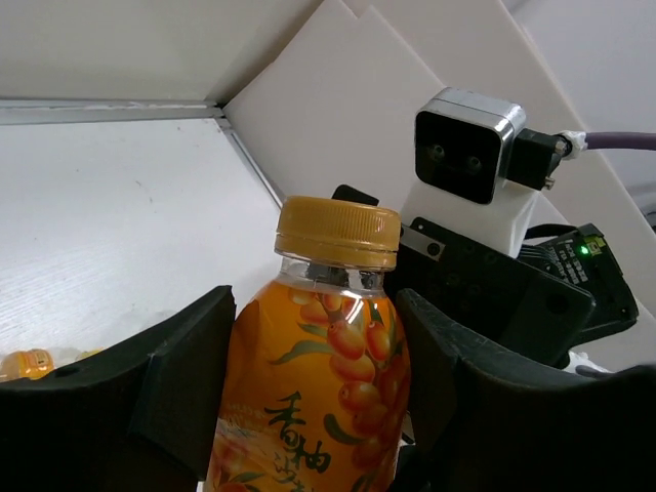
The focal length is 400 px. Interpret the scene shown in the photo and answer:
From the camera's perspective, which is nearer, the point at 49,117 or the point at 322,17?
the point at 49,117

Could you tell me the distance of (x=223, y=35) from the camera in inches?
28.16

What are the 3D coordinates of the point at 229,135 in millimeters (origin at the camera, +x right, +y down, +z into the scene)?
(-223, -253, 873)

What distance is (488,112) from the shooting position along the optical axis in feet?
0.554

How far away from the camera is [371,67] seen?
788 mm

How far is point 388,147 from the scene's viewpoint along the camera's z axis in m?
0.815

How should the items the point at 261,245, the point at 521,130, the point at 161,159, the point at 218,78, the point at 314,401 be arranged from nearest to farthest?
the point at 314,401, the point at 521,130, the point at 161,159, the point at 261,245, the point at 218,78

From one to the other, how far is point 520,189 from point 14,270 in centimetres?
52.2

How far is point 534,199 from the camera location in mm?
182

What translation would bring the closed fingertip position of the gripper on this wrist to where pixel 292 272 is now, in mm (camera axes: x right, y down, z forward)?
(-6, -10, -29)

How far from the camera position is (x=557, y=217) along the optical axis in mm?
747

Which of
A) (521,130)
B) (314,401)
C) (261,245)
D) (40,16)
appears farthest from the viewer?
(261,245)

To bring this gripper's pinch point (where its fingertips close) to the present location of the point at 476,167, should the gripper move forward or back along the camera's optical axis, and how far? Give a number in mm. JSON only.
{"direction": "forward", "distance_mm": 29}

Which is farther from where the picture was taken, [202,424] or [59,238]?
[59,238]

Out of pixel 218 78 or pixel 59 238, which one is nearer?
pixel 59 238

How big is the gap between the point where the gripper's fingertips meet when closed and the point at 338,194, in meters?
0.067

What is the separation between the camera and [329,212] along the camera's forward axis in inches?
4.46

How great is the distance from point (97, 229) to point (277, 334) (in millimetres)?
533

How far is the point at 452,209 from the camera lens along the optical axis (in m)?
0.194

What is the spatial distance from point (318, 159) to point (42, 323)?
59.3 cm

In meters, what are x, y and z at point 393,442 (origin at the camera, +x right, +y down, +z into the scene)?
(0.018, 0.056, 0.117)

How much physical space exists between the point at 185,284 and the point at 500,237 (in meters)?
0.520

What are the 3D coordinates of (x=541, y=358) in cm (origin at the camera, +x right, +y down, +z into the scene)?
(7.7, 3.9, 14.6)

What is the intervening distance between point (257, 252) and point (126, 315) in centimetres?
27.9

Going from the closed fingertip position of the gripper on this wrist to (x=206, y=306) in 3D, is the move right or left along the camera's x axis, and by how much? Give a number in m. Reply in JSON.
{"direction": "left", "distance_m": 0.032}

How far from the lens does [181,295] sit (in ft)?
1.942

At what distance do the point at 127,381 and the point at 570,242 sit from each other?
0.223 m
